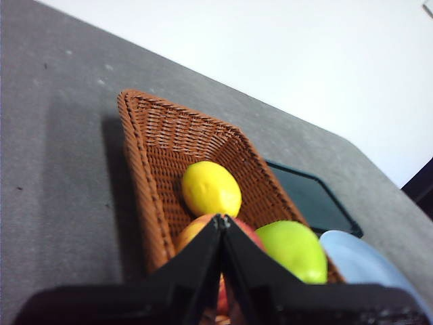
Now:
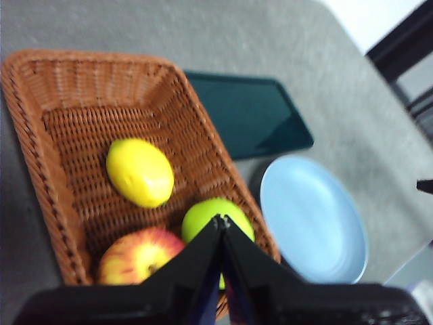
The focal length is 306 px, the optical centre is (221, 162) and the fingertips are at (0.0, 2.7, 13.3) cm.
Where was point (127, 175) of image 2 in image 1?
[203, 182]
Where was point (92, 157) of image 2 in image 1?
[168, 182]
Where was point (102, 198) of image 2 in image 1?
[176, 212]
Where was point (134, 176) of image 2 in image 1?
[209, 183]
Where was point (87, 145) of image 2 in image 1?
[164, 173]
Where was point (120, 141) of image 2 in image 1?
[198, 162]
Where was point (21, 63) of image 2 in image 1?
[131, 96]
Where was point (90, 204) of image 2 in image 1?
[170, 213]
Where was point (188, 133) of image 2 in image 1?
[249, 181]
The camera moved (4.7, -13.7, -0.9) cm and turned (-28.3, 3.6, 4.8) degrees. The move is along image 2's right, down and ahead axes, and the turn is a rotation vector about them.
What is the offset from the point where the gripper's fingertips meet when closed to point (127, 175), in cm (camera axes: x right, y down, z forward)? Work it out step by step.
Match in image 1: (203, 182)
Lens distortion: small
Corrected for the turn = (203, 182) rotated by (28.3, -3.6, -4.8) degrees = (176, 25)
Disparity in y = 25 - 175 = -150 px
Pixels from centre = 25 - 162 = -137 px
Depth = (focal length * move down - pixels from centre * move ahead) / disparity = (306 * (-13.7) - (-137) * (-0.9)) / (-150) = (-4192.2 - 123.3) / (-150) = -4315.5 / (-150) = 28.8 cm
Right of the camera = (x - centre x) * depth / focal length = (127 - 221) * 28.8 / 306 = -8.8 cm
Down from the camera = (y - centre y) * depth / focal length = (175 - 162) * 28.8 / 306 = 1.2 cm
From the fingertips = (right, down, depth) - fingertips = (-8.8, 1.2, 28.8) - (0.0, 2.7, 13.3) = (-8.8, -1.5, 15.5) cm
Would closing now pinch that exact spot? no
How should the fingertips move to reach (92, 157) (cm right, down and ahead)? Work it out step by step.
Match in image 1: (168, 182)
Lens distortion: small
Corrected for the turn = (168, 182) rotated by (28.3, -3.6, -4.8) degrees = (137, 28)
Disparity in y = 28 - 157 = -129 px
Pixels from centre = 28 - 162 = -134 px
Depth = (focal length * move down - pixels from centre * move ahead) / disparity = (306 * (-13.7) - (-134) * (-0.9)) / (-129) = (-4192.2 - 120.6) / (-129) = -4312.8 / (-129) = 33.4 cm
Right of the camera = (x - centre x) * depth / focal length = (92 - 221) * 33.4 / 306 = -14.1 cm
Down from the camera = (y - centre y) * depth / focal length = (157 - 162) * 33.4 / 306 = -0.5 cm
From the fingertips = (right, down, depth) - fingertips = (-14.1, -0.5, 33.4) - (0.0, 2.7, 13.3) = (-14.1, -3.2, 20.1) cm
Would closing now pinch that exact spot? no
